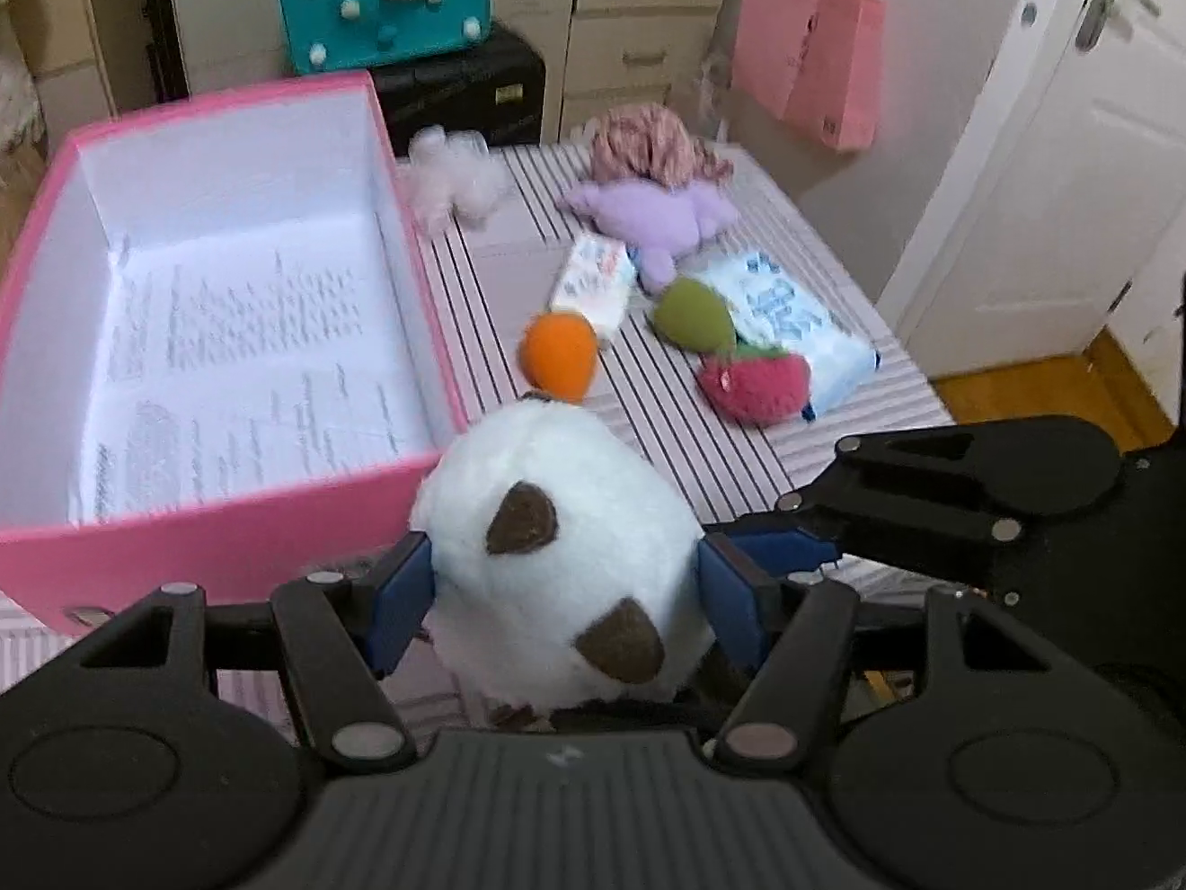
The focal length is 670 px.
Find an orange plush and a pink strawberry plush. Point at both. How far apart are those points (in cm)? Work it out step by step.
Orange plush: pixel (558, 353), depth ≈ 34.3 cm
Pink strawberry plush: pixel (751, 384), depth ≈ 33.3 cm
Difference in the image plane ≈ 10.0 cm
Depth difference = 34.3 − 33.3 = 1.0 cm
Total distance = √(difference in the image plane² + depth difference²) = √(10.0² + 1.0²) = 10.0 cm
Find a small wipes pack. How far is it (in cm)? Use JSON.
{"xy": [594, 276], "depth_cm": 39.6}
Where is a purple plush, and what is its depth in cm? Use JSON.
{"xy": [656, 222], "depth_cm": 42.1}
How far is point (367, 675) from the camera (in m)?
0.073
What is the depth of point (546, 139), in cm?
130.0
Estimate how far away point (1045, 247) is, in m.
1.021
